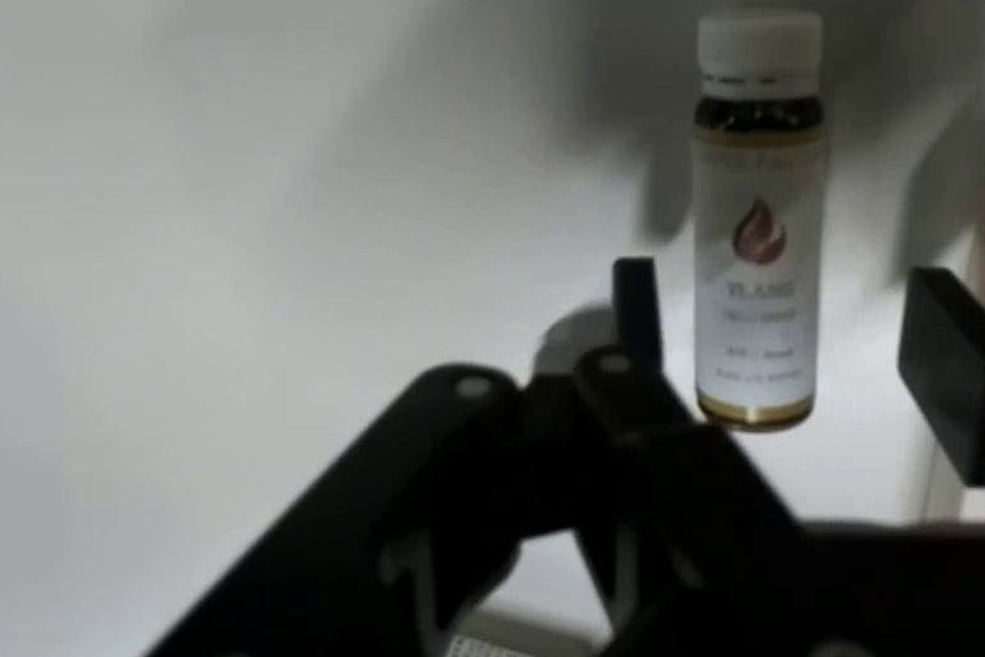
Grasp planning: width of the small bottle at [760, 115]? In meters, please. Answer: 0.022
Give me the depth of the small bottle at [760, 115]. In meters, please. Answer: 0.156
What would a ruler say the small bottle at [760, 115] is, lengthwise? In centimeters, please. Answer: 7.5
